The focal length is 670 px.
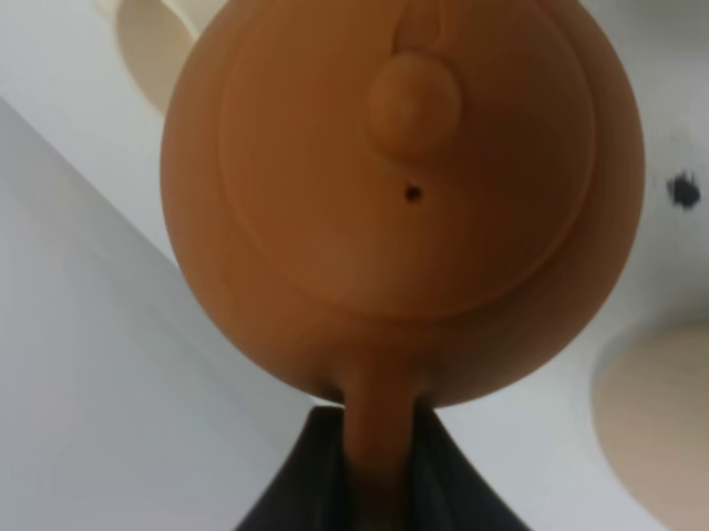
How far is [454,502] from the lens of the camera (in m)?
0.075

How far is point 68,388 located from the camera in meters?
0.429

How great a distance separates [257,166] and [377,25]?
2.4cm

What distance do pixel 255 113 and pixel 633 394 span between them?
20.7 centimetres

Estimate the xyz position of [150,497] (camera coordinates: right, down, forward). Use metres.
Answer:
(-0.122, 0.142, 0.410)

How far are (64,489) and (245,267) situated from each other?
1.230ft

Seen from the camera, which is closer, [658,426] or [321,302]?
[321,302]

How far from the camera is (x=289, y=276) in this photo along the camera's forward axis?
9.1 cm

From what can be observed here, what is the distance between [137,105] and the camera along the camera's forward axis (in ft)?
1.145

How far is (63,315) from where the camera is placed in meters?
0.445

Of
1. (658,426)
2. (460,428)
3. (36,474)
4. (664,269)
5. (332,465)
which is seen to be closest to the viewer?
(332,465)

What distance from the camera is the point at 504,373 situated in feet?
0.333

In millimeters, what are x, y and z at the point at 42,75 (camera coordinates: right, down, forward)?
(-179, -108, 393)

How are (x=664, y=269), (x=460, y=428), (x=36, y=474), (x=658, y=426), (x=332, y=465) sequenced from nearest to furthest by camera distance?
(x=332, y=465), (x=664, y=269), (x=658, y=426), (x=460, y=428), (x=36, y=474)

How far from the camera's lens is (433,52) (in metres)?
0.088

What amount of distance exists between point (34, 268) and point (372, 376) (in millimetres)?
418

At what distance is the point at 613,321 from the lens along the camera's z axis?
0.239 metres

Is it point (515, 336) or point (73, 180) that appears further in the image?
point (73, 180)

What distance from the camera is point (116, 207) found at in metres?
0.446

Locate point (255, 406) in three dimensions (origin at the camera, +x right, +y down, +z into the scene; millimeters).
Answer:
(-65, 96, 447)

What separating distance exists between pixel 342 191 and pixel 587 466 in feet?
0.836

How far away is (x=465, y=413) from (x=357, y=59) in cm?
27.3
